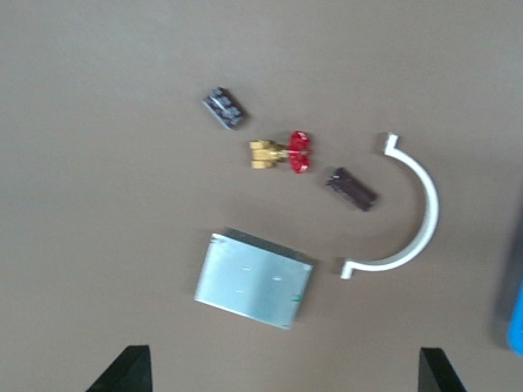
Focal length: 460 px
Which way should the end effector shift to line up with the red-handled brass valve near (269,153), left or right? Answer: left
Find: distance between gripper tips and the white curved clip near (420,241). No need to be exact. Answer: 45cm
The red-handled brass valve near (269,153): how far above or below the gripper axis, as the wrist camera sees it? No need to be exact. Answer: 8cm up
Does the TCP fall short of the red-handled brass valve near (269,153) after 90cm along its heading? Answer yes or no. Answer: no
